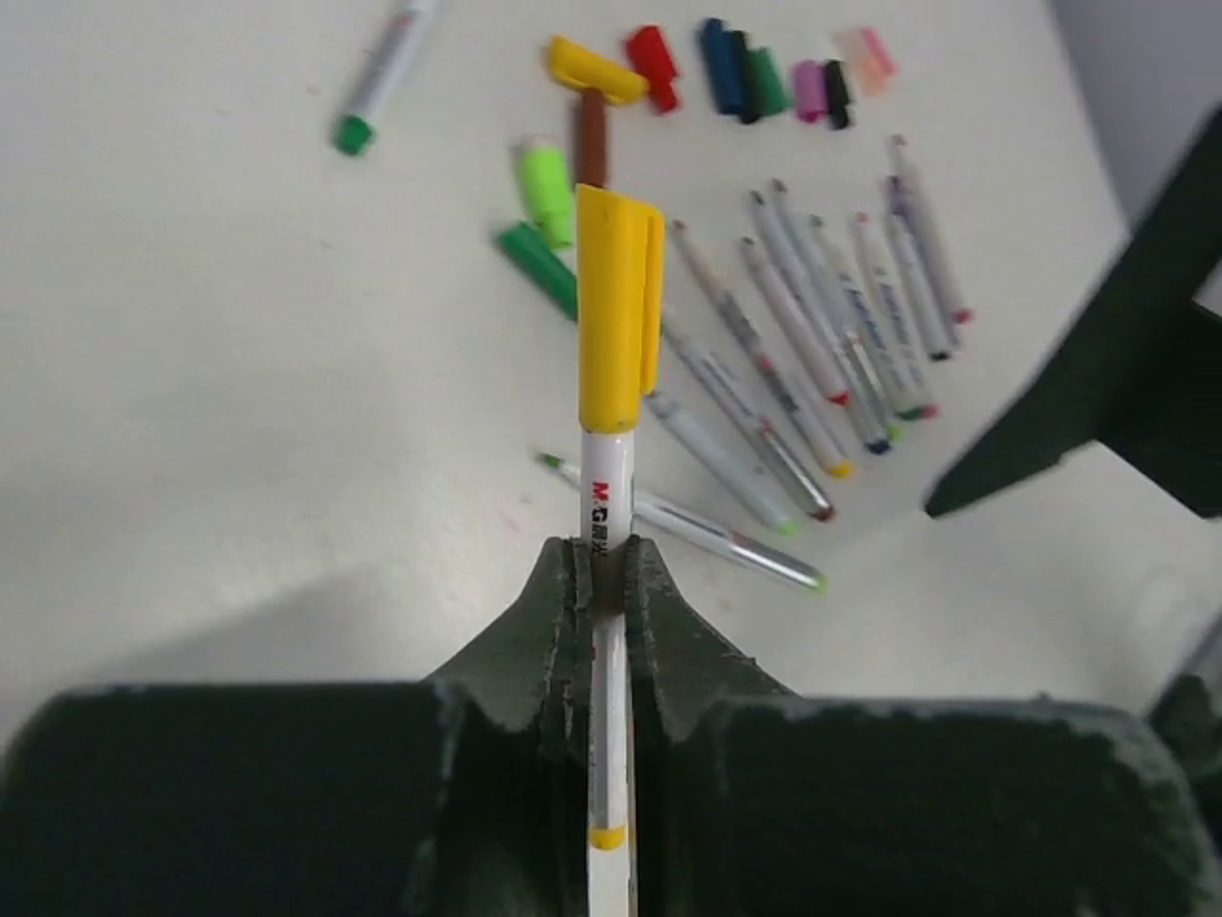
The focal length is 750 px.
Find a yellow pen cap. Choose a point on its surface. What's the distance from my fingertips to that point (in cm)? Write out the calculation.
Where the fingertips would meet: pixel (612, 556), depth ≈ 14.9 cm
Yellow pen cap: pixel (621, 230), depth ≈ 12.6 cm
Forward = object depth − fingertip depth = 12.6 − 14.9 = -2.3 cm
Right of the fingertips ≈ 0.2 cm
Down from the fingertips ≈ -5.8 cm
Straight-line distance = √(forward² + right² + down²) = √((-2.3)² + 0.2² + (-5.8)²) = 6.2 cm
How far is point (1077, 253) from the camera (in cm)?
54.4
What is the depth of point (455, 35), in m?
0.268
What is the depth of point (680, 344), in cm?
29.4
